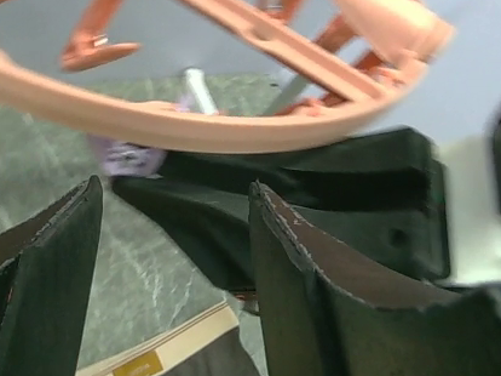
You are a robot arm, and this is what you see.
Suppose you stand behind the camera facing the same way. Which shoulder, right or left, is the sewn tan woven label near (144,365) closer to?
Left
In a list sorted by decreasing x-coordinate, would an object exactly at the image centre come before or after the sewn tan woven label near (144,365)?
Before
